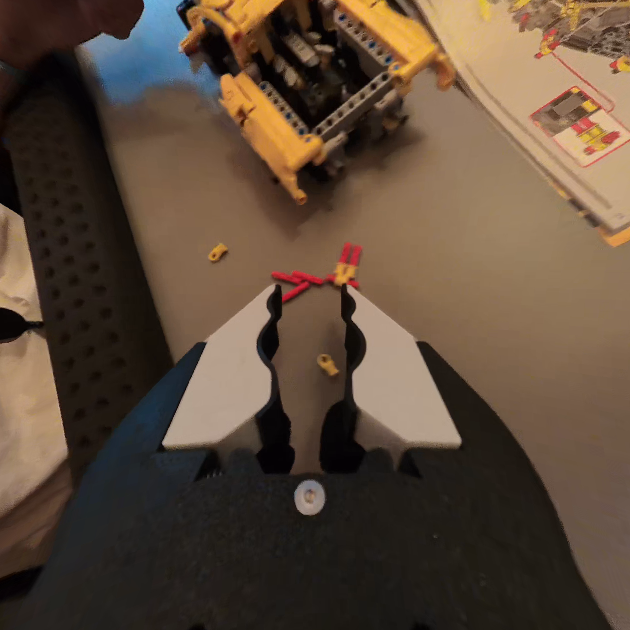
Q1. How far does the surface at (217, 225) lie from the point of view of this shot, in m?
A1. I'd estimate 0.22 m.

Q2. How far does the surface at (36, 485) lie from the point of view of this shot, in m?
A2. I'd estimate 0.21 m.

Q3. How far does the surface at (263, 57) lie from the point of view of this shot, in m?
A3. I'd estimate 0.18 m.

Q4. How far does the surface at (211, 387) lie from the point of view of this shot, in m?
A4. I'd estimate 0.08 m.

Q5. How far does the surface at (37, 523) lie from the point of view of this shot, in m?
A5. I'd estimate 0.23 m.

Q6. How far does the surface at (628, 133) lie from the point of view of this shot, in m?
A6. I'd estimate 0.16 m.

